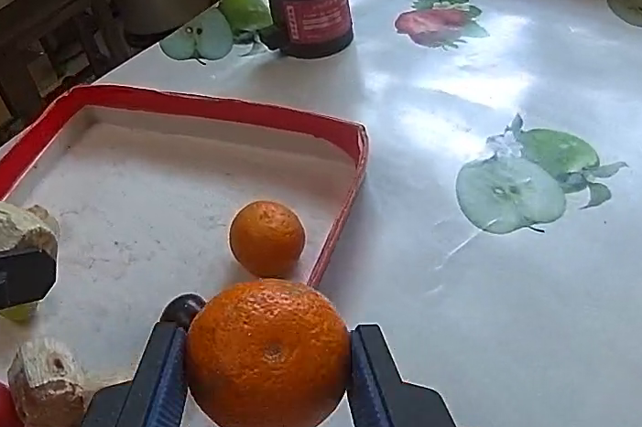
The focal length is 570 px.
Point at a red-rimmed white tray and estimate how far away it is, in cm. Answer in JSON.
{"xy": [144, 177], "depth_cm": 33.0}
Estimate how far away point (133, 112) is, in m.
0.357
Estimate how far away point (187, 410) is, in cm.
22.6
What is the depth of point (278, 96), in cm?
37.9
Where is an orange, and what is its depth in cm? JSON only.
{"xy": [266, 235], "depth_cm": 25.3}
